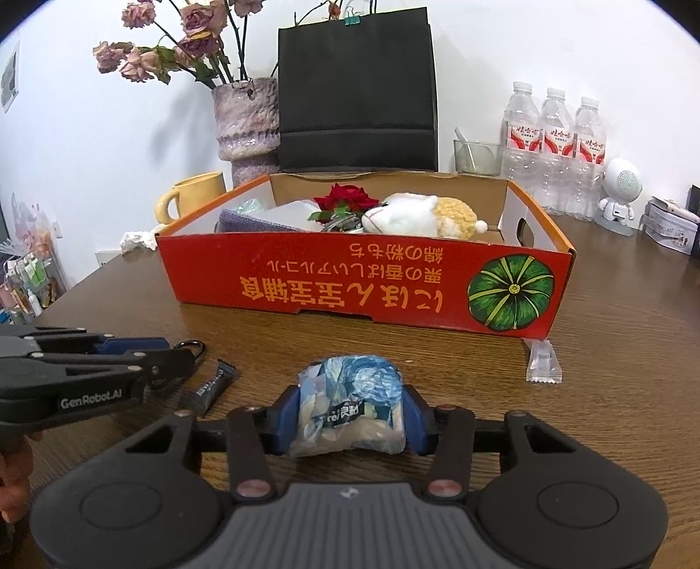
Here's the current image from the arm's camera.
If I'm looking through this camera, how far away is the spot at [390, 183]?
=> 39.0 centimeters.
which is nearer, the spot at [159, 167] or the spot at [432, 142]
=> The spot at [432, 142].
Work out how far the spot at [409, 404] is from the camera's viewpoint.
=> 11.4 centimeters.
